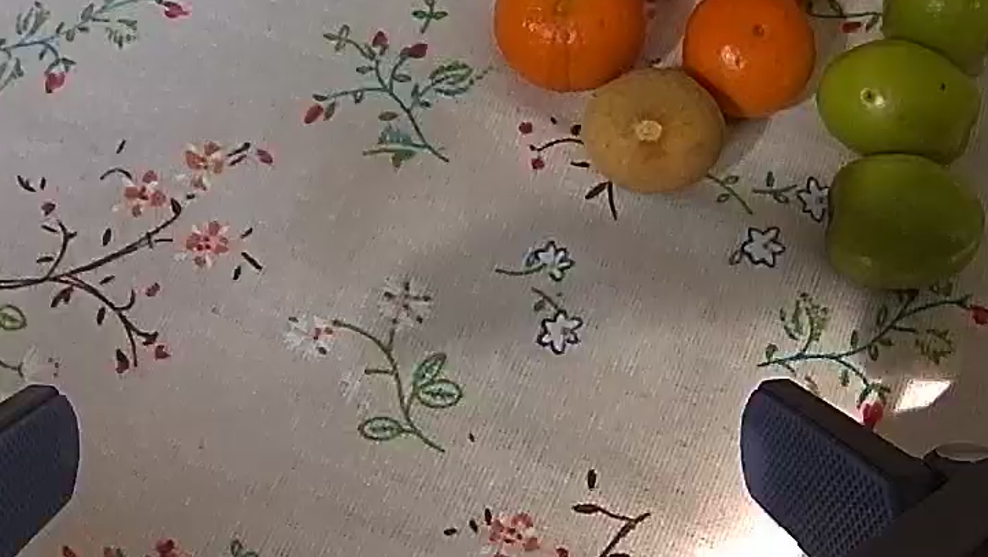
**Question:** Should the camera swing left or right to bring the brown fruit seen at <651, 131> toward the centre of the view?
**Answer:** Right.

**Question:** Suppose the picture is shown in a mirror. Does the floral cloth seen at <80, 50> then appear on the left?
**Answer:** No.

